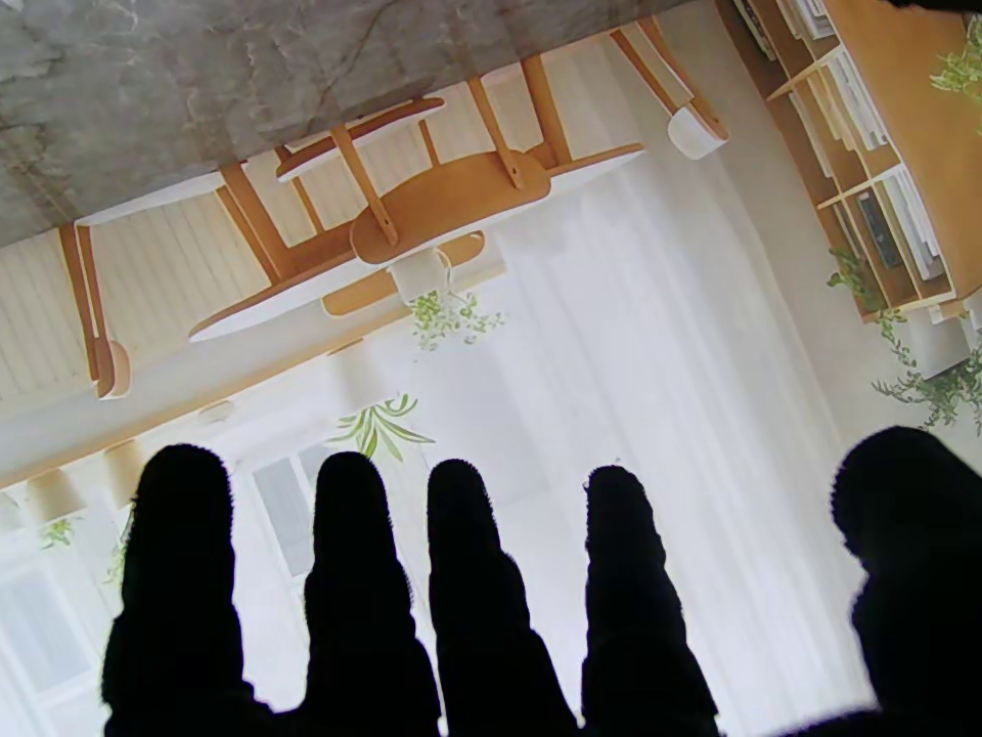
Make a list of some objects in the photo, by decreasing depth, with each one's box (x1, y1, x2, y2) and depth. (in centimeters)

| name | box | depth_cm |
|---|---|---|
| book | [858, 191, 902, 268] | 52.2 |
| white curtain | [377, 141, 868, 735] | 48.1 |
| green potted plant | [410, 290, 504, 351] | 46.5 |
| green potted plant | [329, 394, 435, 462] | 46.1 |

